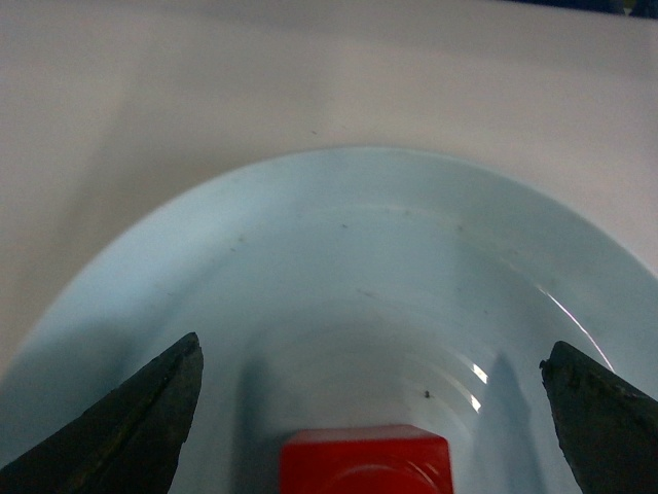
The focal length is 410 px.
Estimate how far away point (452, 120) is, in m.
0.15
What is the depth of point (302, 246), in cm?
12.5
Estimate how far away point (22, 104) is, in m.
0.15
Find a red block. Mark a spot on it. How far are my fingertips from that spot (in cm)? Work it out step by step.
Where the fingertips would meet: pixel (374, 347), depth ≈ 10.1 cm
Red block: pixel (367, 461), depth ≈ 8.4 cm
Forward = object depth - fingertip depth = 8.4 - 10.1 = -1.7 cm
Right of the fingertips ≈ -0.3 cm
Down from the fingertips ≈ 2.0 cm
Total distance = √(forward² + right² + down²) = √((-1.7)² + (-0.3)² + 2.0²) = 2.6 cm
